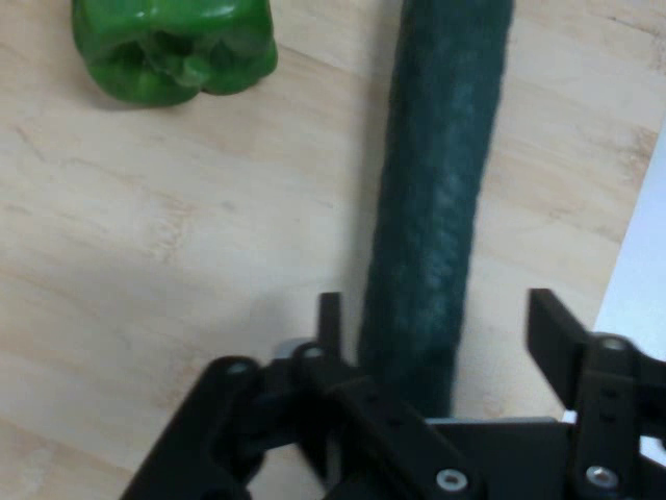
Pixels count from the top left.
Q1. What distance is the cucumber at (436, 208) from the camera at (meters)? Number only.
A1. 0.194

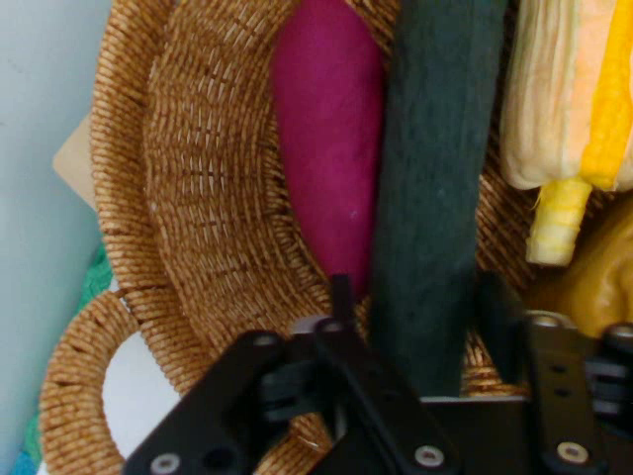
Q2. What distance is the woven basket at (198, 198) from the camera at (meters)? Number only.
A2. 0.253

